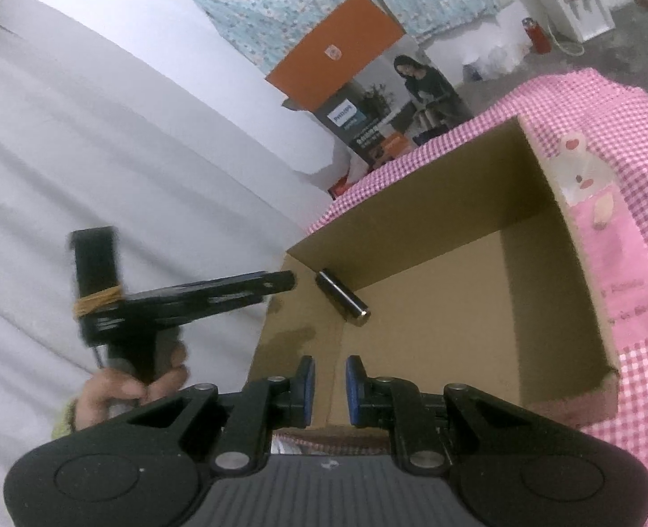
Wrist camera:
Query: I'd like to know how much farther pixel column 396, row 351 is than pixel column 561, row 204 from where the camera is. Round it.
Result: The depth of pixel column 396, row 351 minus the depth of pixel column 561, row 204 comes out to 18 centimeters.
Query: How far back from the lens is pixel column 566, row 299? Round it.
Result: From the lens, pixel column 566, row 299 is about 22 centimeters away.
Query: Which is at a greater distance from the camera, pixel column 321, row 380 or pixel column 319, row 37?
Result: From the camera's viewpoint, the farther of pixel column 321, row 380 and pixel column 319, row 37 is pixel column 319, row 37.
